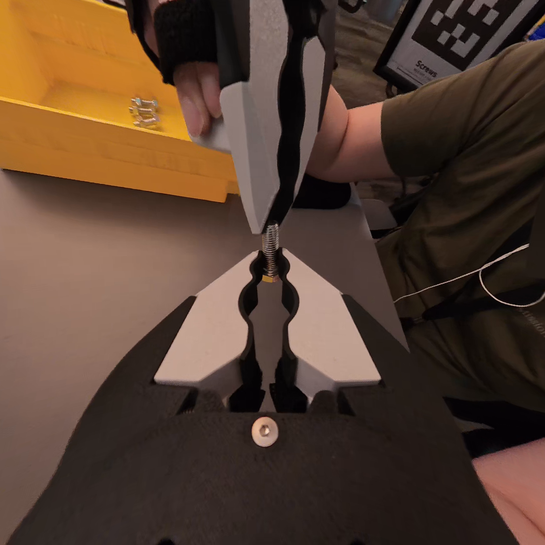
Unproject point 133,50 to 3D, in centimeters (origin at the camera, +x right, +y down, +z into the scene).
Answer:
(-19.5, -31.3, 32.2)

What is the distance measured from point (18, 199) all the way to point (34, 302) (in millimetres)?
132

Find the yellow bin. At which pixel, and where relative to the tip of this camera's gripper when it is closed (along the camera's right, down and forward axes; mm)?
(88,141), offset (-187, -119, 81)

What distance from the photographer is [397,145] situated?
1.009 ft

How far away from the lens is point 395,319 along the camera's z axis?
33.1cm

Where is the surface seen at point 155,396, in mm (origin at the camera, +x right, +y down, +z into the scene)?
(-31, 33, 61)

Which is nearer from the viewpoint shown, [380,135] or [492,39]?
[380,135]

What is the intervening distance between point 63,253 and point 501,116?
0.498m

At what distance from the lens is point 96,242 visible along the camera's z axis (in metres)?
0.267

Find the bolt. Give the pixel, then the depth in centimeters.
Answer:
(270, 250), 13.3 centimeters

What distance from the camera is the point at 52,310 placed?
0.228 metres

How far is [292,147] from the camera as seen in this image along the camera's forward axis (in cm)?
12.4

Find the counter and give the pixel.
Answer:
(118, 265)

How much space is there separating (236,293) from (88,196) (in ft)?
1.005

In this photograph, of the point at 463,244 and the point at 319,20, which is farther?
the point at 463,244

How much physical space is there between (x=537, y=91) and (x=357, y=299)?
27.6 cm

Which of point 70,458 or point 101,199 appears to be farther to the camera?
point 101,199

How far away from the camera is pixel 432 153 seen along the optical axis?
0.987ft

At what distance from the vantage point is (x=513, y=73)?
0.235 metres

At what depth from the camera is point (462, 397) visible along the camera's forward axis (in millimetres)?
389
